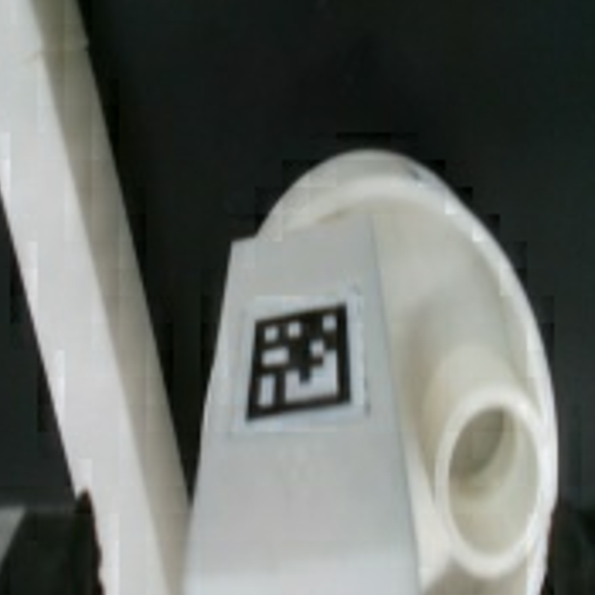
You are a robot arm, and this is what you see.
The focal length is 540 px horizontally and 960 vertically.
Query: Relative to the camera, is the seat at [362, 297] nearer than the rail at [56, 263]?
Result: yes
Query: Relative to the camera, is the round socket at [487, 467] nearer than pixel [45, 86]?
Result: no
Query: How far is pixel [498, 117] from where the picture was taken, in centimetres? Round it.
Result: 17
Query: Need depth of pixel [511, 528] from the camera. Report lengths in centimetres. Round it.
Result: 16
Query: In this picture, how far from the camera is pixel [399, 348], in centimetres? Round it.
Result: 17
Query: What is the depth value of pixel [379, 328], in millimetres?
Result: 107
